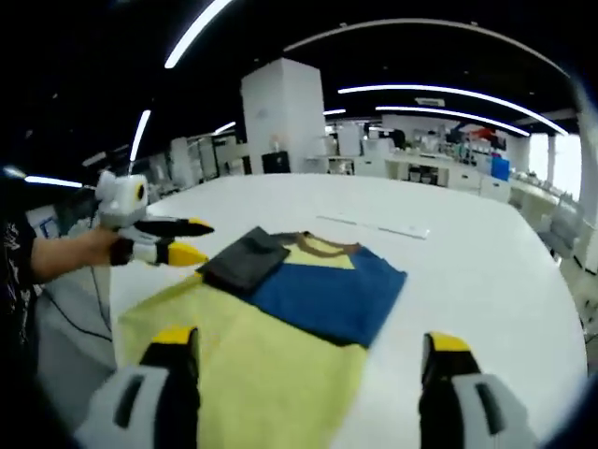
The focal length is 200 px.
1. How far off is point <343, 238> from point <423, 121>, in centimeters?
It's about 639.8 cm.
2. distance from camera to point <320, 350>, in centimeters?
Looks like 18.9 cm.
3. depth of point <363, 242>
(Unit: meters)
It's about 0.398 m away.
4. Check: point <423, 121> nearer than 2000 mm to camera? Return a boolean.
false
